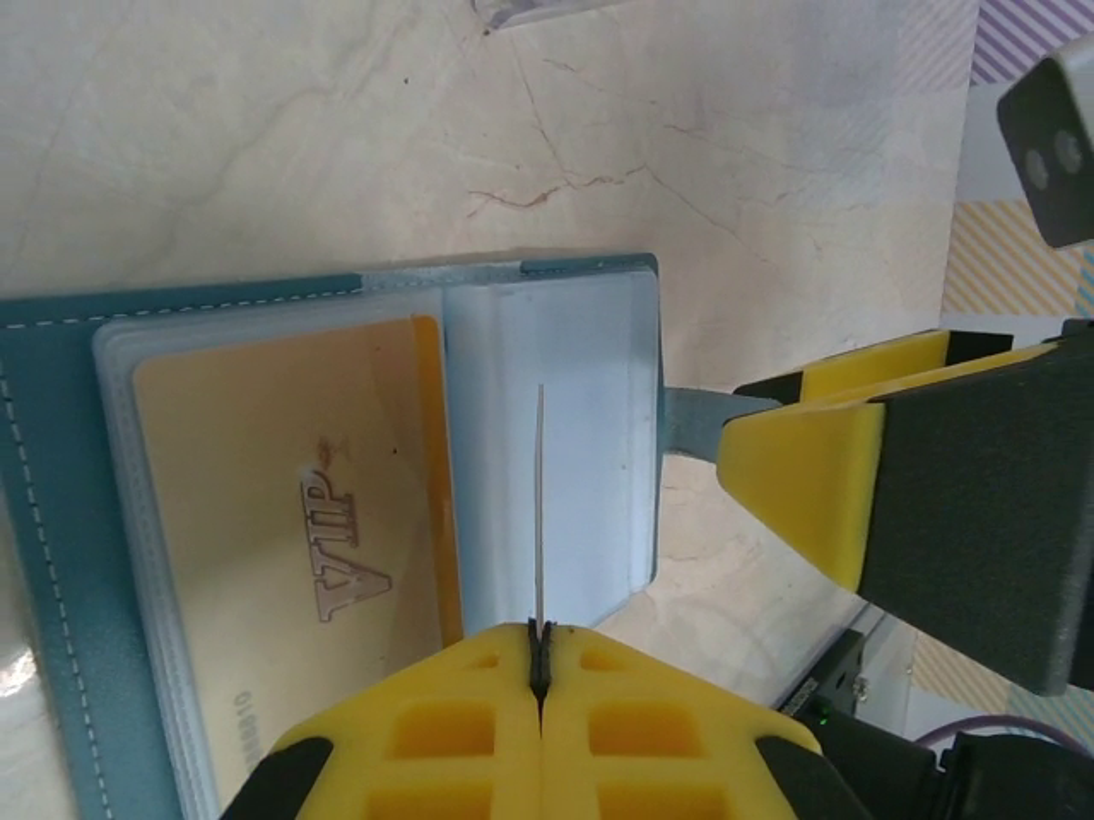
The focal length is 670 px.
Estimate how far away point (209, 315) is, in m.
0.102
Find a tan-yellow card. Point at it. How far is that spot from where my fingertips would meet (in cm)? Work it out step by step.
Where the fingertips would meet: at (542, 666), depth: about 9.3 cm
Tan-yellow card: at (298, 448), depth: about 11.2 cm
Ahead = object depth - fingertip depth = 11.2 - 9.3 = 1.9 cm
Right of the fingertips: about -4.1 cm
Down from the fingertips: about -2.9 cm
Straight-line distance = sqrt(ahead^2 + right^2 + down^2) = sqrt(1.9^2 + (-4.1)^2 + (-2.9)^2) = 5.4 cm
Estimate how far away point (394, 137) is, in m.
0.128
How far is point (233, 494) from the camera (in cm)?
10.6
